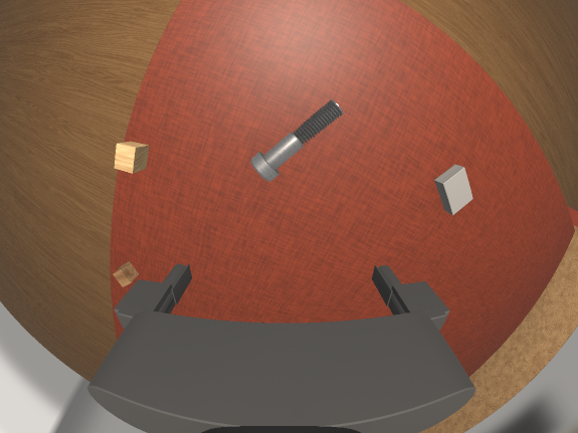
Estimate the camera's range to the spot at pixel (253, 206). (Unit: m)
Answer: 0.210 meters.
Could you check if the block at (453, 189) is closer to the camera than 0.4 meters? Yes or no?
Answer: Yes.
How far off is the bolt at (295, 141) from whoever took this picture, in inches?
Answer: 6.7 inches.
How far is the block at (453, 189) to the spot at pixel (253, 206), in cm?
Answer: 20.0 centimeters.
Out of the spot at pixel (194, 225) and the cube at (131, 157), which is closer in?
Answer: The cube at (131, 157).
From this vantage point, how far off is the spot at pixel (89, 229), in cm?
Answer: 110.4 centimeters.
